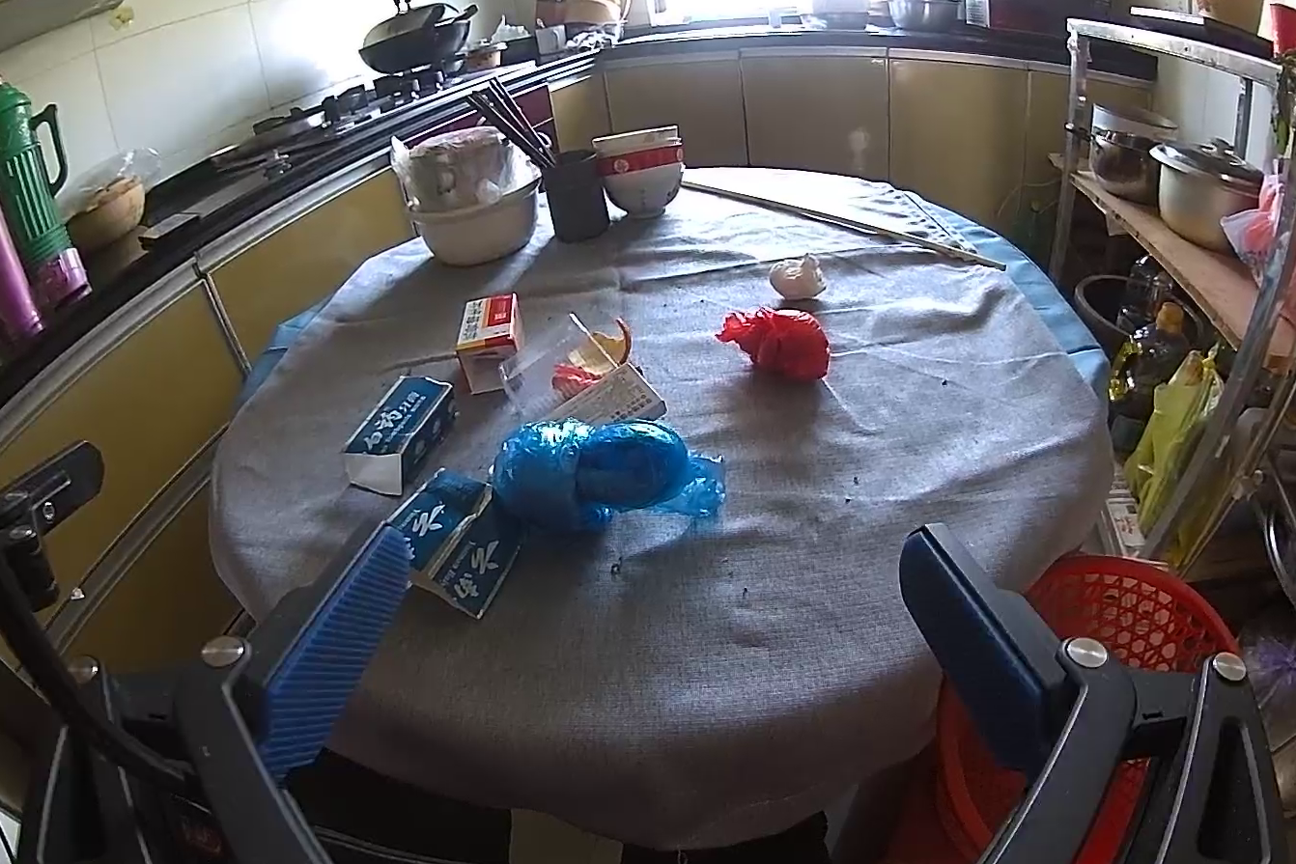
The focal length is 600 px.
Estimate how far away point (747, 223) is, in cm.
72.2
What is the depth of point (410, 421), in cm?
39.9
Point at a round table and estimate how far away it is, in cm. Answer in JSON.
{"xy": [832, 540], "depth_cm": 31.5}
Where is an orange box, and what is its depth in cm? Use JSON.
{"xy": [490, 337], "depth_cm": 47.3}
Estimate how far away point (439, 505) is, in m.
0.324
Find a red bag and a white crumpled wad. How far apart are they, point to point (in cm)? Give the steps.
Red bag: at (779, 342), depth ≈ 43.3 cm
White crumpled wad: at (796, 279), depth ≈ 53.2 cm
Gap in the image plane ≈ 7.0 cm
Depth gap = 53.2 - 43.3 = 9.9 cm
Total distance = sqrt(gap in the image plane^2 + depth gap^2) = sqrt(7.0^2 + 9.9^2) = 12.1 cm
